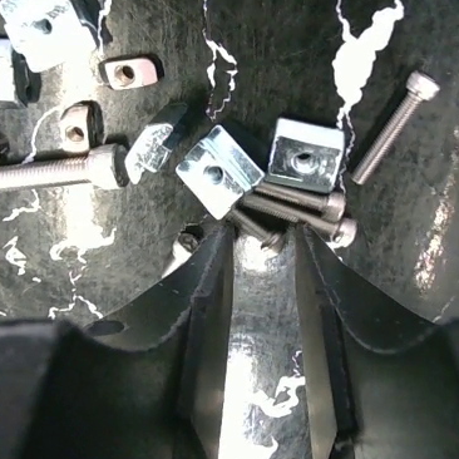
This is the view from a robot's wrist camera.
Question: If the short screw at <423, 89> shifted slightly right in the frame, would the horizontal distance between the short screw at <423, 89> and the long screw at <342, 231> shrink?
Answer: No.

Question: Pulling a string tight with the square nut at <306, 156> as the anchor and the short screw at <423, 89> as the far end, which way does it stretch in the image, left or right?
Answer: Right.

Question: The square nut at <306, 156> would vanish from the frame earliest under a pan in which direction, left or right?
Answer: Left.

Question: After a quarter turn to the right, which edge would the long screw at <342, 231> be closer to, the bottom or top?
Answer: Bottom.

